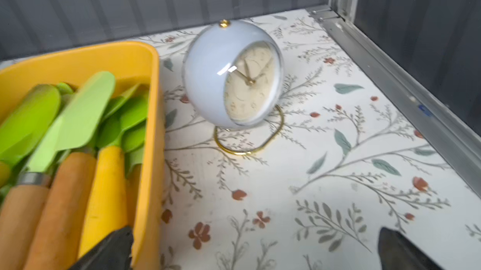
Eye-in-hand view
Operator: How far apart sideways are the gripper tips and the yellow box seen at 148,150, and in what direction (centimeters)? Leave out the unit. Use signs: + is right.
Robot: -7.1
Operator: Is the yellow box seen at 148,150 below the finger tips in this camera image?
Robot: no
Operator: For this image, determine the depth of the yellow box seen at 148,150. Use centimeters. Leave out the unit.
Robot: 16.5
